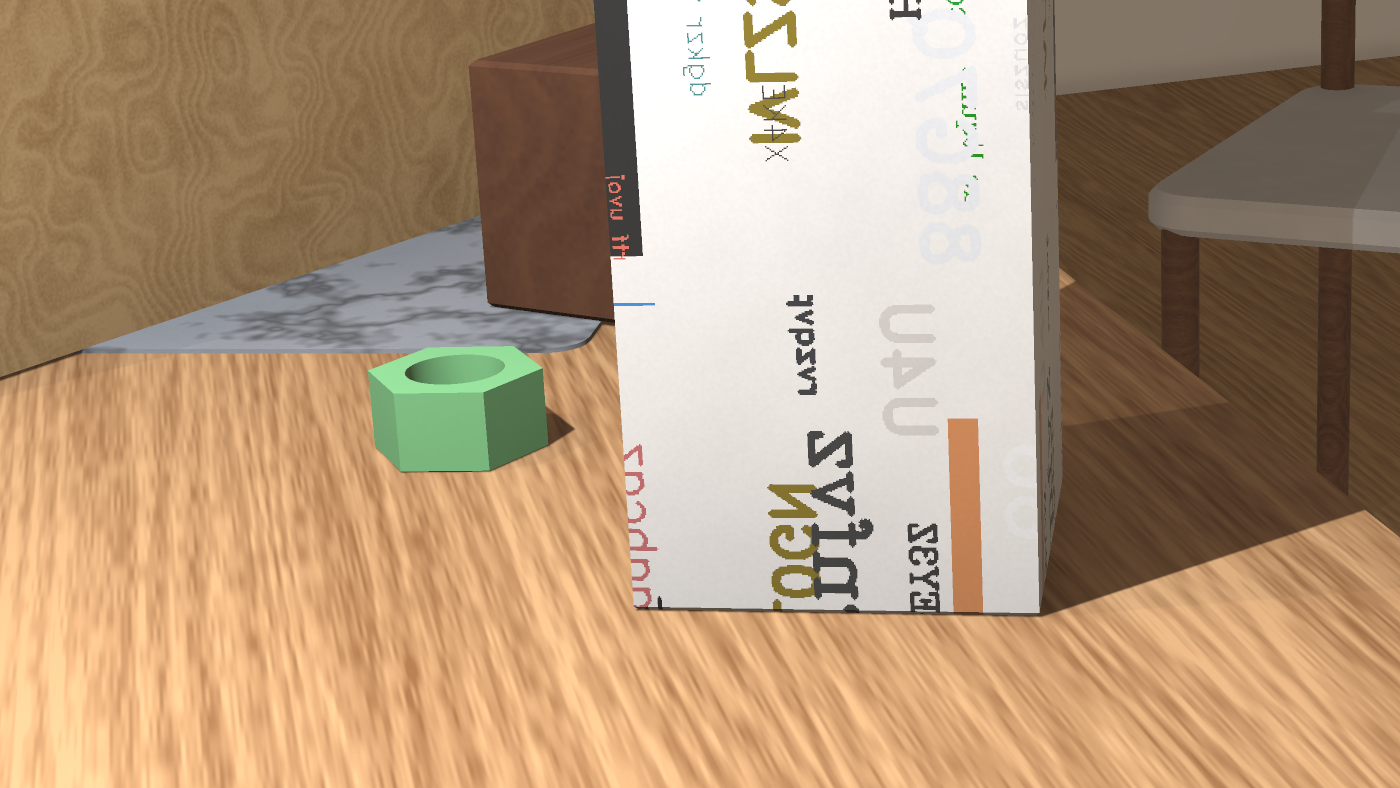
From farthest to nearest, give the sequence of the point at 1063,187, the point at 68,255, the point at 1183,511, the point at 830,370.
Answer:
the point at 1063,187, the point at 68,255, the point at 1183,511, the point at 830,370

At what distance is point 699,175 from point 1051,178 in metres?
0.08

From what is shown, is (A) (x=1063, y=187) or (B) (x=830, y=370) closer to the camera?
(B) (x=830, y=370)

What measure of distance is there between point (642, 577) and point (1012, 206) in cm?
9.4

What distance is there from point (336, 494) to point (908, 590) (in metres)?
0.14

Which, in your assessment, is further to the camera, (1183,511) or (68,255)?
(68,255)

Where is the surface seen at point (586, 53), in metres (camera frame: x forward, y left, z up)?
(0.676, 0.027, 0.081)

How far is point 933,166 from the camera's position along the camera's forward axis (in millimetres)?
470

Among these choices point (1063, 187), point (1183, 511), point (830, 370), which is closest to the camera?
point (830, 370)

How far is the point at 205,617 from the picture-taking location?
512 millimetres

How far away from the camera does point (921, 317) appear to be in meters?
0.48

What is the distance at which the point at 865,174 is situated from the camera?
1.549 ft

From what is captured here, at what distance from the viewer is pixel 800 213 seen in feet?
1.56

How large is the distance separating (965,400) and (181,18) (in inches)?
11.15

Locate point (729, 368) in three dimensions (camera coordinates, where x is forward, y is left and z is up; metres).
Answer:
(0.487, -0.005, 0.004)

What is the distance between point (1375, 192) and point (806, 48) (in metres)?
1.66

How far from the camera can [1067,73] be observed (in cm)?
462.6

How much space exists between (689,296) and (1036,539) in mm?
72

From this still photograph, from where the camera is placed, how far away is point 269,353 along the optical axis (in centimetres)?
67.1

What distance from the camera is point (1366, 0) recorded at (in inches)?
186.45

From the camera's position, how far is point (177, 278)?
2.295ft

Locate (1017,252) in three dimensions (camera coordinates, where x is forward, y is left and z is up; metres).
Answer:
(0.472, -0.052, 0.023)
